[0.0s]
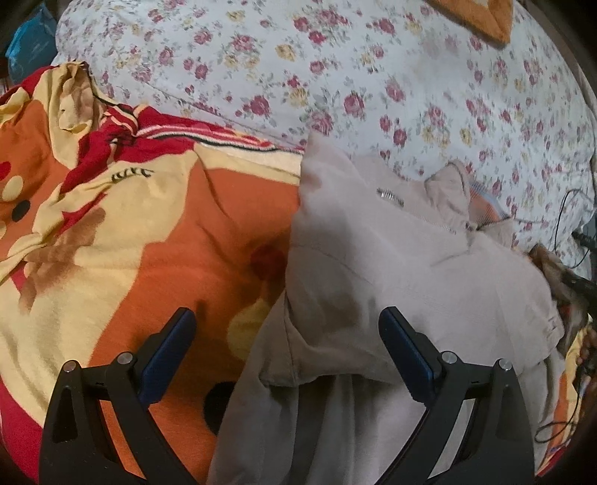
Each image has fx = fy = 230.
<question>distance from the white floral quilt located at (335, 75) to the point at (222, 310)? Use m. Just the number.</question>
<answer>0.265</answer>
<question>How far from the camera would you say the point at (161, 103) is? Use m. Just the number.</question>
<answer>0.233</answer>
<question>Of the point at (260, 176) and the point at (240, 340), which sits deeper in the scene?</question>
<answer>point at (260, 176)</answer>
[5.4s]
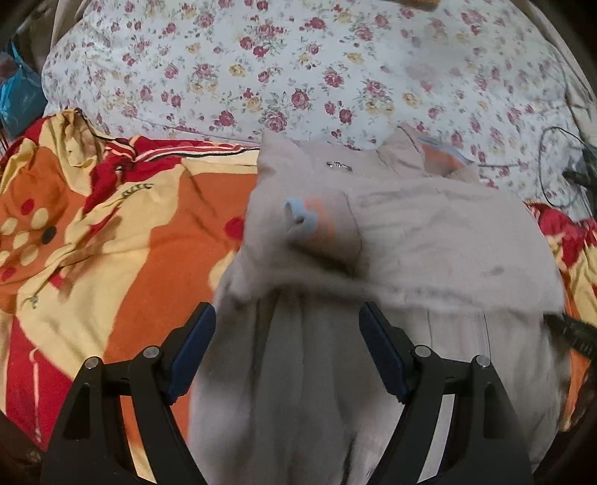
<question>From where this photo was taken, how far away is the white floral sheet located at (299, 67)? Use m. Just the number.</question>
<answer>0.254</answer>
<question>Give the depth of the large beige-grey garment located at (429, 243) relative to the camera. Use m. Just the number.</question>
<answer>0.165</answer>
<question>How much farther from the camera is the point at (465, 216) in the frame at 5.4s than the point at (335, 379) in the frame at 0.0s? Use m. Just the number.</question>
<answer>0.090</answer>
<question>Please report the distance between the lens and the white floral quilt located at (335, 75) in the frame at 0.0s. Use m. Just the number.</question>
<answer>0.209</answer>
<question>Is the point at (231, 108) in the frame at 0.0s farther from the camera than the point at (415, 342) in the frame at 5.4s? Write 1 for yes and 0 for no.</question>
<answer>1</answer>
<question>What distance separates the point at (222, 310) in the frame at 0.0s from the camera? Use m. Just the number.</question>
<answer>0.125</answer>
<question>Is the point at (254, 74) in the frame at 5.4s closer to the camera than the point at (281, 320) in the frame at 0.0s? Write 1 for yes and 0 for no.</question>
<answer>0</answer>
